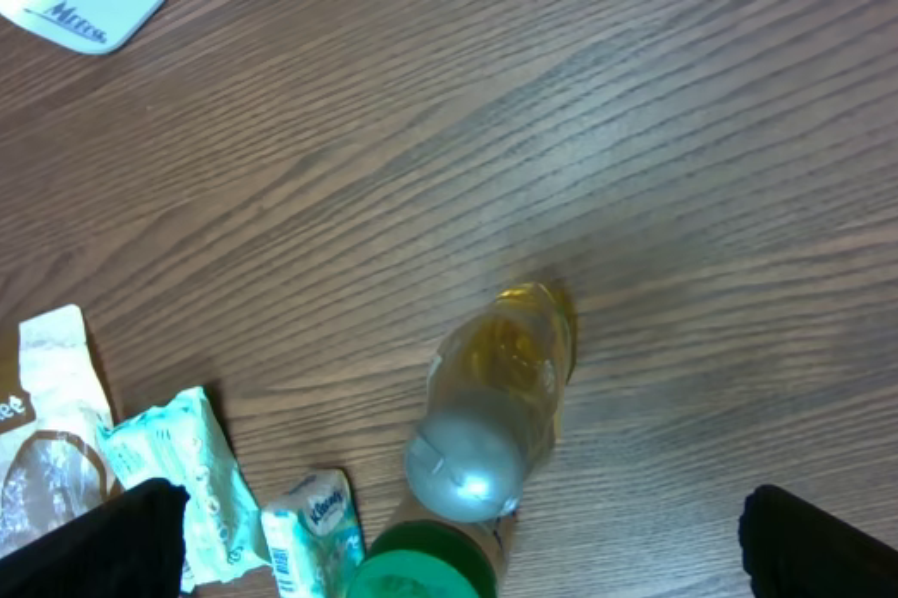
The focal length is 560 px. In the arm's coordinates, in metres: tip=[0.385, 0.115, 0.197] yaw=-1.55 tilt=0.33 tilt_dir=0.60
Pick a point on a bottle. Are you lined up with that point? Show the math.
Bottle: pixel (430, 574)
Going straight down, the gripper lands at: (512, 415)
Offset right in the image ≈ -0.043 m
Offset up in the image ≈ -0.100 m
Image right, in the arm's axes = (cos(yaw), sin(yaw)) = (cos(-1.55), sin(-1.55)) = (0.021, -1.000)
Image up, in the arm's axes = (-sin(yaw), cos(yaw)) = (1.000, 0.021)
Move = offset right × image right + offset up × image up = -0.043 × (0.021, -1.000) + (-0.100) × (1.000, 0.021) = (-0.101, 0.041) m
New position = tip + move = (0.385, 0.115) + (-0.101, 0.041) = (0.284, 0.156) m
Length of the move = √((-0.101)² + 0.041²) = 0.109 m
Lined up (within 0.02 m)? 0.109 ≥ 0.02, so no
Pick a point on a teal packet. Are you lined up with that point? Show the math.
Teal packet: pixel (166, 445)
Going straight down, the gripper lands at: (512, 415)
Offset right in the image ≈ -0.219 m
Offset up in the image ≈ -0.080 m
Image right, in the arm's axes = (cos(yaw), sin(yaw)) = (cos(-1.55), sin(-1.55)) = (0.021, -1.000)
Image up, in the arm's axes = (-sin(yaw), cos(yaw)) = (1.000, 0.021)
Move = offset right × image right + offset up × image up = -0.219 × (0.021, -1.000) + (-0.080) × (1.000, 0.021) = (-0.085, 0.217) m
New position = tip + move = (0.385, 0.115) + (-0.085, 0.217) = (0.300, 0.332) m
Length of the move = √((-0.085)² + 0.217²) = 0.233 m
Lined up (within 0.02 m)? 0.233 ≥ 0.02, so no
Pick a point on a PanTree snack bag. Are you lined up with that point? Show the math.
PanTree snack bag: pixel (21, 411)
Going straight down, the gripper lands at: (512, 415)
Offset right in the image ≈ -0.331 m
Offset up in the image ≈ -0.071 m
Image right, in the arm's axes = (cos(yaw), sin(yaw)) = (cos(-1.55), sin(-1.55)) = (0.021, -1.000)
Image up, in the arm's axes = (-sin(yaw), cos(yaw)) = (1.000, 0.021)
Move = offset right × image right + offset up × image up = -0.331 × (0.021, -1.000) + (-0.071) × (1.000, 0.021) = (-0.078, 0.330) m
New position = tip + move = (0.385, 0.115) + (-0.078, 0.330) = (0.307, 0.445) m
Length of the move = √((-0.078)² + 0.330²) = 0.339 m
Lined up (within 0.02 m)? 0.339 ≥ 0.02, so no
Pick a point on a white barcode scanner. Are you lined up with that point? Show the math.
White barcode scanner: pixel (90, 26)
Going straight down, the gripper lands at: (512, 415)
Offset right in the image ≈ -0.251 m
Offset up in the image ≈ 0.153 m
Image right, in the arm's axes = (cos(yaw), sin(yaw)) = (cos(-1.55), sin(-1.55)) = (0.021, -1.000)
Image up, in the arm's axes = (-sin(yaw), cos(yaw)) = (1.000, 0.021)
Move = offset right × image right + offset up × image up = -0.251 × (0.021, -1.000) + 0.153 × (1.000, 0.021) = (0.148, 0.254) m
New position = tip + move = (0.385, 0.115) + (0.148, 0.254) = (0.533, 0.369) m
Length of the move = √(0.148² + 0.254²) = 0.294 m
Lined up (within 0.02 m)? 0.294 ≥ 0.02, so no
